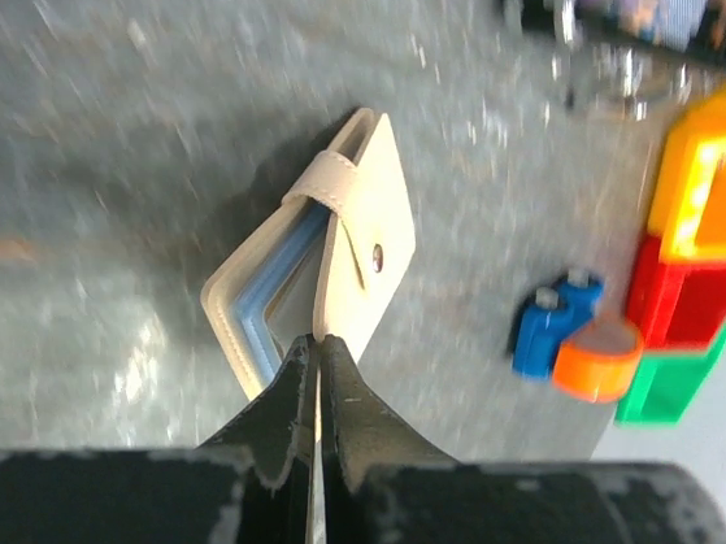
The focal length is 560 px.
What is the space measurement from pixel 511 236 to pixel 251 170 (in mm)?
208

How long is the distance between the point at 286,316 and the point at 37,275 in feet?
0.226

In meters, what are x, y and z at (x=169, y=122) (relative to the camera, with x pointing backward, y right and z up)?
(-0.159, -0.056, 0.043)

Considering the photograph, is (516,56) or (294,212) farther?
(516,56)

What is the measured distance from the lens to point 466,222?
30.5cm

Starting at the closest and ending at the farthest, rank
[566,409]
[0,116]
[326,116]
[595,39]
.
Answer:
[0,116], [326,116], [595,39], [566,409]

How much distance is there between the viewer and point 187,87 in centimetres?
15.9

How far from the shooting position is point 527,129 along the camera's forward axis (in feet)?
1.033

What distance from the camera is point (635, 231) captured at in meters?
0.538

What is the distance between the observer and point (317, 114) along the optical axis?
0.199 m

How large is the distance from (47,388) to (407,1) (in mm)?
182

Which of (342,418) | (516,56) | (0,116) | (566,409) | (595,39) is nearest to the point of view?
(342,418)

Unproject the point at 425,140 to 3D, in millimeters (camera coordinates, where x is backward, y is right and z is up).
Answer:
(-251, 27, 58)

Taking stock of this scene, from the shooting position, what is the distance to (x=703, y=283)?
639 mm

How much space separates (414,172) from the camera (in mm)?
254

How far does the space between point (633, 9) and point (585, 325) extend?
208 mm

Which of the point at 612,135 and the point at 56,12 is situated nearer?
the point at 56,12

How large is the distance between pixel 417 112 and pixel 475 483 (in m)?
0.222

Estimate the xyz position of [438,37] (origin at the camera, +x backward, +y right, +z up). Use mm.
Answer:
(-232, 30, 96)

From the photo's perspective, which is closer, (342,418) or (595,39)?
(342,418)

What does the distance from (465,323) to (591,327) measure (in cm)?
10.4

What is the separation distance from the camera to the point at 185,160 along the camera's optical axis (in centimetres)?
16.7

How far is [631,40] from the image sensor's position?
27.0 centimetres
